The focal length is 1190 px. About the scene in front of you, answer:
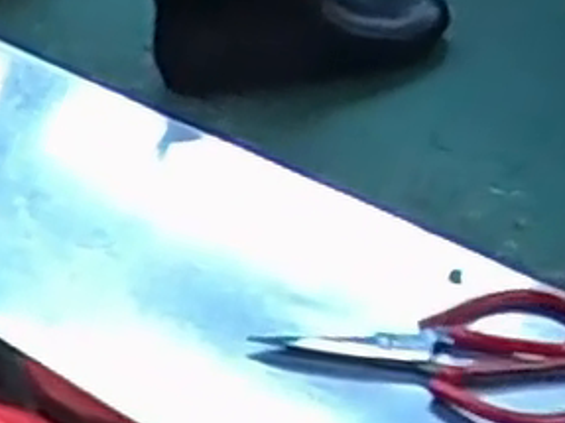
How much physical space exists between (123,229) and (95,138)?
95 mm

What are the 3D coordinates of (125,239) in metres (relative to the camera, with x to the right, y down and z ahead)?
(-0.106, 0.019, 0.796)

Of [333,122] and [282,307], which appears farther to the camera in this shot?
[333,122]

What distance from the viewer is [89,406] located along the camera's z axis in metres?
0.725

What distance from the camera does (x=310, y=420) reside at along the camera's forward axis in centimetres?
68.0

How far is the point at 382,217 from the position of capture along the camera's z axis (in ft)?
2.598

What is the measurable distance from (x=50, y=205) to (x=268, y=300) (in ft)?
0.576

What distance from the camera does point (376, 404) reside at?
2.267 feet

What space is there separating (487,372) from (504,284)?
0.073m

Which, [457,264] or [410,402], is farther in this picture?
[457,264]

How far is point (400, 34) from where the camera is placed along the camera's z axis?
0.982 m

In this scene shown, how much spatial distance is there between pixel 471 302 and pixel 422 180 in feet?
0.457

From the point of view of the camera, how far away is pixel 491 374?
2.327ft

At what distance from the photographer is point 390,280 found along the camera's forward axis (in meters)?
0.778

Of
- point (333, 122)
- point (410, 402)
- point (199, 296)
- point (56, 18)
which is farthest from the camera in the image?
point (56, 18)

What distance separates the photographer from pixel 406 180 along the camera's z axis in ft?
2.898

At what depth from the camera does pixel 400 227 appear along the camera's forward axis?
78.9 cm

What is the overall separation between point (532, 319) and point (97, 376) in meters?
0.263

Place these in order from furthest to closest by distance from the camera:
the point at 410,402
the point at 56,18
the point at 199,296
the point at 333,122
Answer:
the point at 56,18
the point at 333,122
the point at 199,296
the point at 410,402

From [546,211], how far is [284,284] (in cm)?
21.2

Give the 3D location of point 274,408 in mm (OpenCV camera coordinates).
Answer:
(-5, 112, 687)

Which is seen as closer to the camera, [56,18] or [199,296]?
[199,296]

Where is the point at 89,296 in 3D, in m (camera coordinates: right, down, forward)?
(-0.123, 0.054, 0.756)
